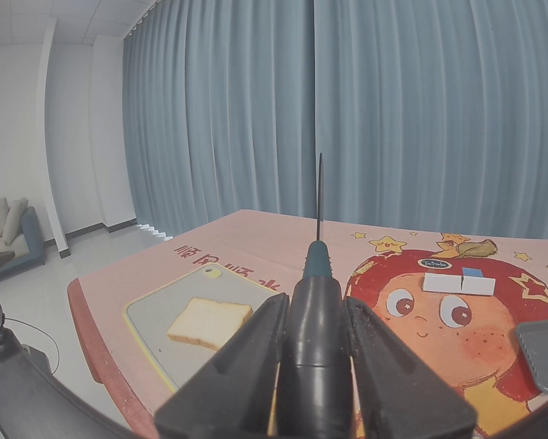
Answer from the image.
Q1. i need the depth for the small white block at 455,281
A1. Approximately 245 millimetres.

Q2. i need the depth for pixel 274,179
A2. Approximately 1291 millimetres.

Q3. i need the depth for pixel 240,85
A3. Approximately 1255 millimetres.

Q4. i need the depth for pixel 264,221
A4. Approximately 656 millimetres.

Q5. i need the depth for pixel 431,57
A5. Approximately 591 millimetres.

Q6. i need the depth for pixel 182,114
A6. Approximately 1663 millimetres.

